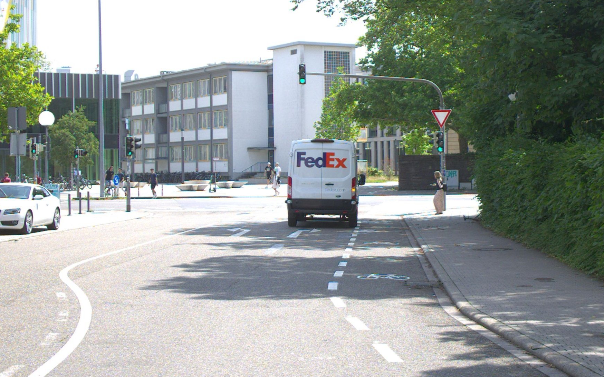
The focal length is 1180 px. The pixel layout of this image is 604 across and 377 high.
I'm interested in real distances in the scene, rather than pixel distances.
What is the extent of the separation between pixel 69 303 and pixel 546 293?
18.9 ft

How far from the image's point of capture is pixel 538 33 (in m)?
19.9

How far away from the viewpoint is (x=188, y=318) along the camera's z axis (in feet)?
40.7

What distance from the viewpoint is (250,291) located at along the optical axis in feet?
50.5

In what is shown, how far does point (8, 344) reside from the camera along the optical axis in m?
10.5

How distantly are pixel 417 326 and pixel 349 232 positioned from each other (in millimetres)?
19205

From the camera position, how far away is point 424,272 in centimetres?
1862

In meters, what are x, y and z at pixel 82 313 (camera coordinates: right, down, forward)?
(-2.40, 1.35, 12.91)

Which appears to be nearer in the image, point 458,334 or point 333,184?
point 458,334

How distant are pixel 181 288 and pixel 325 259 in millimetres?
5754

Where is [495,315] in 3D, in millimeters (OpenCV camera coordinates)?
(2010, 1313, 12307)

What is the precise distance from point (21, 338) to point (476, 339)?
417cm

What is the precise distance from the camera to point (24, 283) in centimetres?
1670

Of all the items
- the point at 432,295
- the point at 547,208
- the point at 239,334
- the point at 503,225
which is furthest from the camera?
the point at 503,225

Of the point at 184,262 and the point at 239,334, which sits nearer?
the point at 239,334

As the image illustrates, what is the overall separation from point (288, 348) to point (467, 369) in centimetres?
173

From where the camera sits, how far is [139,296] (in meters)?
14.7

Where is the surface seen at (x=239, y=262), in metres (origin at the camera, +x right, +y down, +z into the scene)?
(-1.08, 1.27, 20.34)

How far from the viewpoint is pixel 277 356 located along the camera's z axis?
32.9 ft

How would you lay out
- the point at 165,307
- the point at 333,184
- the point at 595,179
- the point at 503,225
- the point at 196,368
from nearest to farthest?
1. the point at 196,368
2. the point at 165,307
3. the point at 595,179
4. the point at 503,225
5. the point at 333,184

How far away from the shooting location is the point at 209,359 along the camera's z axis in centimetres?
962

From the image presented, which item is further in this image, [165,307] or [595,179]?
[595,179]

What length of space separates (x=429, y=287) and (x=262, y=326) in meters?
4.90
